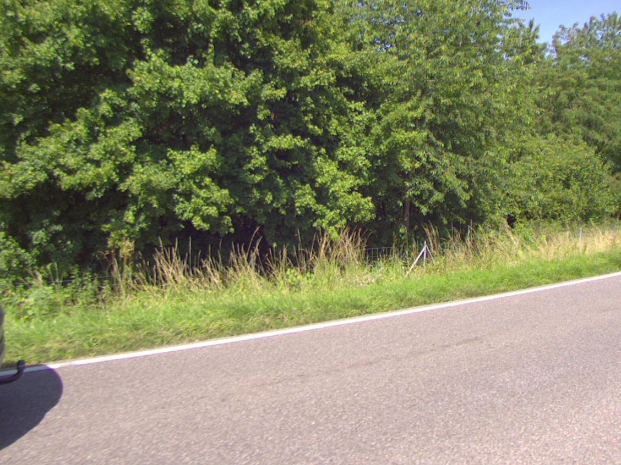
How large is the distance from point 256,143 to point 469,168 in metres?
7.66

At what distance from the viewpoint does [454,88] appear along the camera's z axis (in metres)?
15.4

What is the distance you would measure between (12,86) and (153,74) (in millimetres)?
3126

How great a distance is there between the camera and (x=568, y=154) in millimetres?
32694

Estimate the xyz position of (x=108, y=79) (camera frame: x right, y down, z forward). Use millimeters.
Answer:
(-3674, -2687, 9870)

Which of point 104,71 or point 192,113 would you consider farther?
point 104,71

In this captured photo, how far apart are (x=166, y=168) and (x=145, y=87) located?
153 cm

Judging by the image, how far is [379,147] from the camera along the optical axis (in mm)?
12744

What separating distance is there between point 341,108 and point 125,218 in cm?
589

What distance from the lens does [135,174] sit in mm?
9027

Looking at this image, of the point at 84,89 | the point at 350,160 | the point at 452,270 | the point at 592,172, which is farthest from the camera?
the point at 592,172

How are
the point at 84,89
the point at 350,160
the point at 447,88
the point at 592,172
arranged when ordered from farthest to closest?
1. the point at 592,172
2. the point at 447,88
3. the point at 350,160
4. the point at 84,89

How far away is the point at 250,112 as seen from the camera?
10560 mm

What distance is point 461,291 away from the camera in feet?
28.9

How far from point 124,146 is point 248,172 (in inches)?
90.4

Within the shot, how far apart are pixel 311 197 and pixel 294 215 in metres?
1.81

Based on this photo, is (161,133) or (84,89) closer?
(84,89)

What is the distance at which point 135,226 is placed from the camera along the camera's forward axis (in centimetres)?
982

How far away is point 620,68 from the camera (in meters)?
39.9

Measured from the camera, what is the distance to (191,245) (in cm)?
1221

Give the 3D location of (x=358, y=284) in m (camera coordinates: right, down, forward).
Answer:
(0.88, 0.93, 10.19)

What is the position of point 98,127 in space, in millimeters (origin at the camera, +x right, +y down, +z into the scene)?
(-3774, -1801, 9677)
